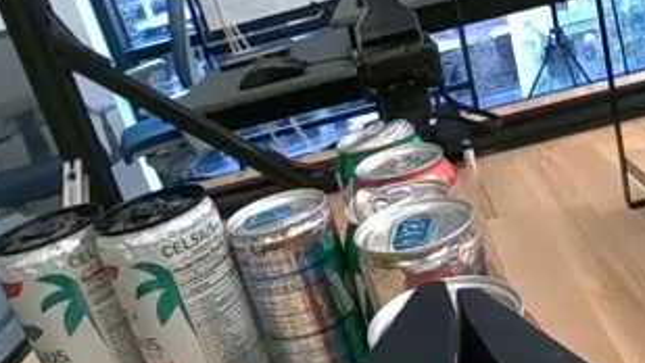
From where the picture was taken, the point at 193,232 is about 319 mm away.
The distance from the camera to the point at 635,345 is 371 mm.
The distance from the camera to the point at 608,268 is 456 mm.
